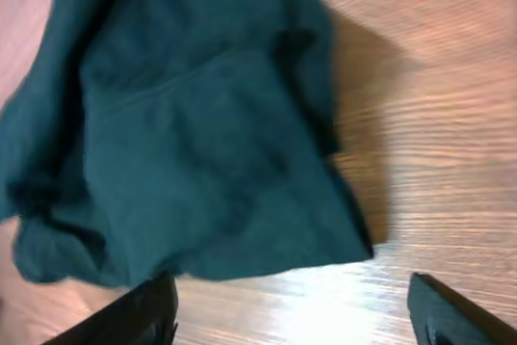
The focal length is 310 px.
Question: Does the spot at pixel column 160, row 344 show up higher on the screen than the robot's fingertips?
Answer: No.

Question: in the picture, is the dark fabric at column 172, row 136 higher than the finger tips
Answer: Yes.

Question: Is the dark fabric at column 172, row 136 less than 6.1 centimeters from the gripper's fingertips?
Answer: No.

